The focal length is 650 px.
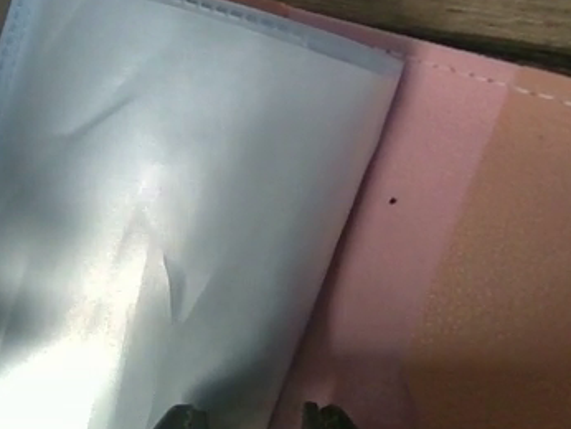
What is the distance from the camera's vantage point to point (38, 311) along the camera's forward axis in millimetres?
99

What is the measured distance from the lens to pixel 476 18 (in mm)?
90

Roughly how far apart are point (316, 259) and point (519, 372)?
3.1 centimetres

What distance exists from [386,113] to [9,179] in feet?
0.196

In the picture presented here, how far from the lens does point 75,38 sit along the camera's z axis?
3.72 inches

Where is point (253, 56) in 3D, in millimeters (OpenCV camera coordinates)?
(-4, -21, 87)

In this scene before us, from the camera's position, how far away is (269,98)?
0.087m

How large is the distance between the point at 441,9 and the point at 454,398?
5.4 centimetres

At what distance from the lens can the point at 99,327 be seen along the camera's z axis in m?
0.096

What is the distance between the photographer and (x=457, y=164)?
0.089 m

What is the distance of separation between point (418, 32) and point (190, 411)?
0.063 m

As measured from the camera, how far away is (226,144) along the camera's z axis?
0.291 feet

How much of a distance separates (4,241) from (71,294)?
15mm

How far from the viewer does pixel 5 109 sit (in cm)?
10.0

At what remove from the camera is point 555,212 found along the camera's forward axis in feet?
0.269

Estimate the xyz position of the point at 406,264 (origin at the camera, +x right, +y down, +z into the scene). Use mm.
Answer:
(17, 7, 94)

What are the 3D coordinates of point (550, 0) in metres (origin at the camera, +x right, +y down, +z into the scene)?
(0.034, -0.027, 0.084)
